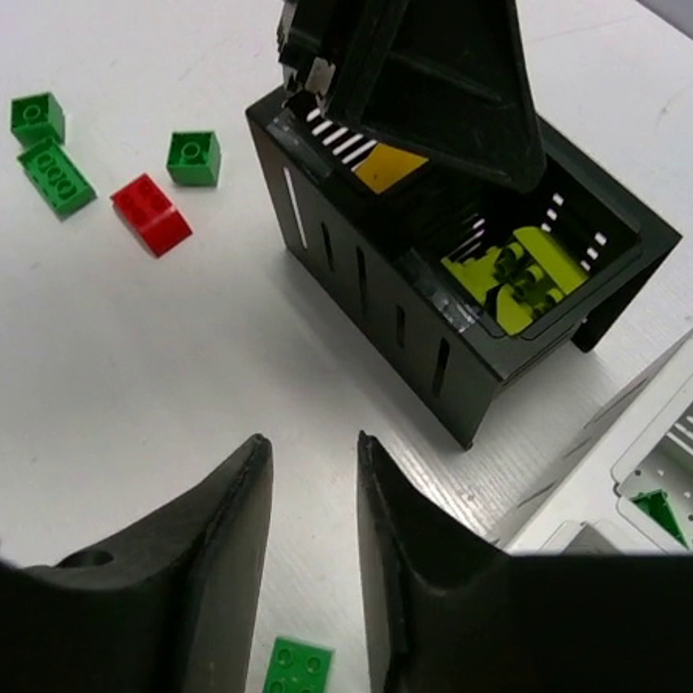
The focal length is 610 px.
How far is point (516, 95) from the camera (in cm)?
19.6
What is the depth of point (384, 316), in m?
0.328
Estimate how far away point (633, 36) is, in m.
0.464
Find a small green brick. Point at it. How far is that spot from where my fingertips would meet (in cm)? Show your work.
Where the fingertips would meet: pixel (313, 449), depth ≈ 14.9 cm
Small green brick: pixel (50, 170), depth ≈ 45.3 cm
Forward = object depth - fingertip depth = 45.3 - 14.9 = 30.4 cm
Right of the fingertips ≈ -21.1 cm
Down from the fingertips ≈ -17.6 cm
Straight-line distance = sqrt(forward^2 + right^2 + down^2) = sqrt(30.4^2 + (-21.1)^2 + (-17.6)^2) = 41.0 cm
